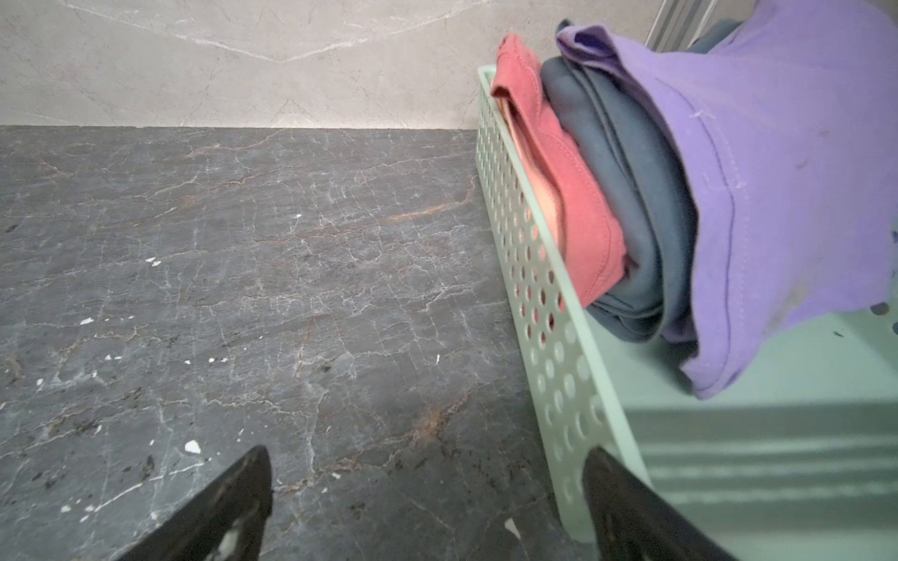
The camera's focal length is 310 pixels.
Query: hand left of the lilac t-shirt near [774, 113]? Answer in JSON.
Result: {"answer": true}
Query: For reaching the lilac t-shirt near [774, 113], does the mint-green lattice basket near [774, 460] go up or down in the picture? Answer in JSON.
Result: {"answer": "up"}
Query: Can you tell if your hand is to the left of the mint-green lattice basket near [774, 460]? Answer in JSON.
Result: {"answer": true}
